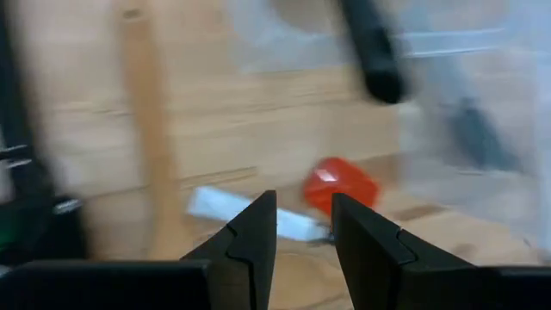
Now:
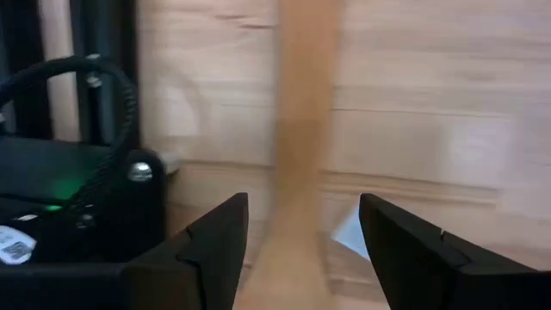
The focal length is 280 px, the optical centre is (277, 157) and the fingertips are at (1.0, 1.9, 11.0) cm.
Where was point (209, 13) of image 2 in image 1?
[89, 111]
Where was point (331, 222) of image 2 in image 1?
[184, 205]
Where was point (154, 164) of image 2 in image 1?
[72, 202]
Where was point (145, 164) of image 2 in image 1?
[66, 203]
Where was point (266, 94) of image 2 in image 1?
[132, 148]
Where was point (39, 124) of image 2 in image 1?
out of view
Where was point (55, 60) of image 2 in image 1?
out of view
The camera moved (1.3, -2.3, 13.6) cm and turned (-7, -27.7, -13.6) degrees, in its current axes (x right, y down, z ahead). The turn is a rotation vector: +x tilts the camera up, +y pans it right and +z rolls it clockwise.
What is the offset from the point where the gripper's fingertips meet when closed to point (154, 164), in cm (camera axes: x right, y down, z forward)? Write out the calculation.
In image 1: (72, 202)
Lens distortion: small
Without the rotation = (72, 202) rotated by (7, 27.7, 13.6) degrees = (235, 136)
Parallax in x = 235 - 154 = 81 px
Pixels from centre = 235 - 277 = -42 px
Depth = (focal length × move right - pixels from centre × move ahead) / parallax = (280 × 1.3 - (-42) × 13.6) / 81 = (364 - (-571.2)) / 81 = 935.2 / 81 = 11.5 cm
Right of the camera = (x - centre x) × depth / focal length = (154 - 277) × 11.5 / 280 = -5.1 cm
Down from the camera = (y - centre y) × depth / focal length = (164 - 157) × 11.5 / 280 = 0.3 cm
Offset = (right, down, depth) - fingertips = (-5.1, 0.3, 11.5) - (1.0, 1.9, 11.0) = (-6.1, -1.6, 0.5) cm
Would the fingertips close on that exact spot? no
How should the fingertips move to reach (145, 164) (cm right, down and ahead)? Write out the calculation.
In image 1: (66, 203)
Lens distortion: small
Without the rotation = (66, 203) rotated by (7, 27.7, 13.6) degrees = (231, 136)
Parallax in x = 231 - 145 = 86 px
Pixels from centre = 231 - 277 = -46 px
Depth = (focal length × move right - pixels from centre × move ahead) / parallax = (280 × 1.3 - (-46) × 13.6) / 86 = (364 - (-625.6)) / 86 = 989.6 / 86 = 11.5 cm
Right of the camera = (x - centre x) × depth / focal length = (145 - 277) × 11.5 / 280 = -5.4 cm
Down from the camera = (y - centre y) × depth / focal length = (164 - 157) × 11.5 / 280 = 0.3 cm
Offset = (right, down, depth) - fingertips = (-5.4, 0.3, 11.5) - (1.0, 1.9, 11.0) = (-6.4, -1.6, 0.5) cm
Would the fingertips close on that exact spot? no
